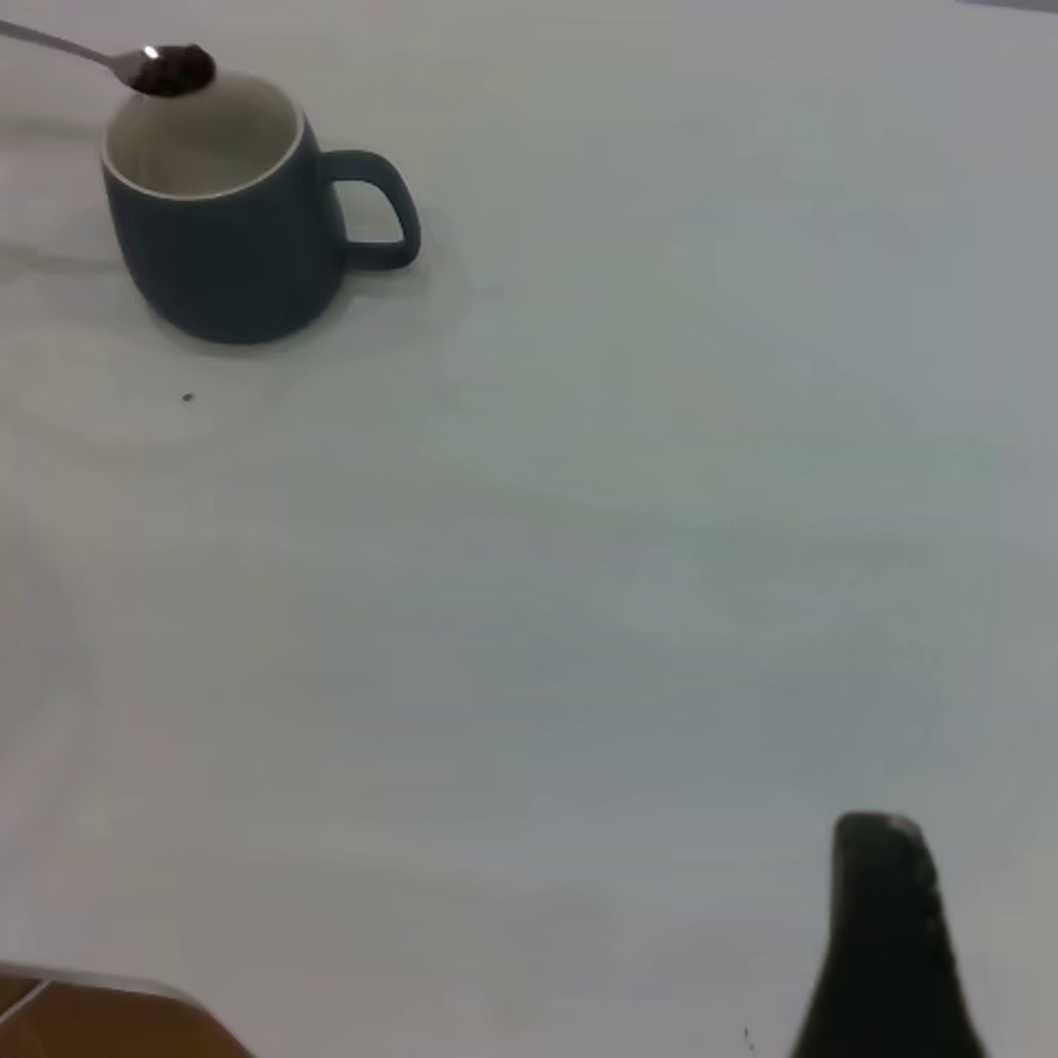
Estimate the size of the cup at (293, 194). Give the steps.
Actual size ≈ 11.7 cm
Edge pixels: (120, 240), (395, 168)
Apparent size = √((395 - 120)² + (240 - 168)²) = 284 px
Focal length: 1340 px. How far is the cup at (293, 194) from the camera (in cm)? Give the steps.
Depth = focal length × actual size / apparent size = 1340 × 11.7 / 284 = 55.2 cm
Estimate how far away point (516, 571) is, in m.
0.551
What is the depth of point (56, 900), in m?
0.475
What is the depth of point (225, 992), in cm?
46.1
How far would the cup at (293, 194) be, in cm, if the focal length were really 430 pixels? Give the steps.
Depth = focal length × actual size / apparent size = 430 × 11.7 / 284 = 17.7 cm
